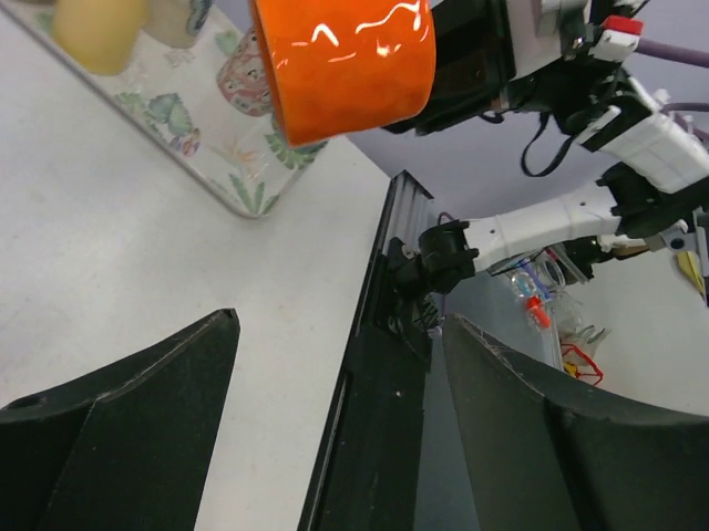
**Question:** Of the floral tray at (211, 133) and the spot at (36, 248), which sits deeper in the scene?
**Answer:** the floral tray at (211, 133)

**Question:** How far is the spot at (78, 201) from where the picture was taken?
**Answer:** around 0.421 m

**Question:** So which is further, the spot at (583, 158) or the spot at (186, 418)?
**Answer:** the spot at (583, 158)

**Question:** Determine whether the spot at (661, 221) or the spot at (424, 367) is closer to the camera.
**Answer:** the spot at (661, 221)

